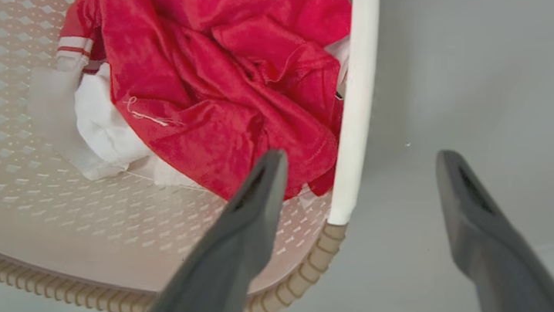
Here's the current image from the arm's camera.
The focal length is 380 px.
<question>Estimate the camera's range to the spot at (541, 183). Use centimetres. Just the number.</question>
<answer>28.1</answer>
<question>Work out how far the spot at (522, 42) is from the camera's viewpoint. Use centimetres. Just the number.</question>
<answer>26.7</answer>
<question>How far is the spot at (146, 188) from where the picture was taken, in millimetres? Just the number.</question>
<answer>352</answer>
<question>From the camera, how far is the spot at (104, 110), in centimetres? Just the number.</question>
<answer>32.8</answer>
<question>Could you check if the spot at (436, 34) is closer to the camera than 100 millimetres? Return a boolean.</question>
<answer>false</answer>
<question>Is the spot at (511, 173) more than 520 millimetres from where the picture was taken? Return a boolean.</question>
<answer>false</answer>
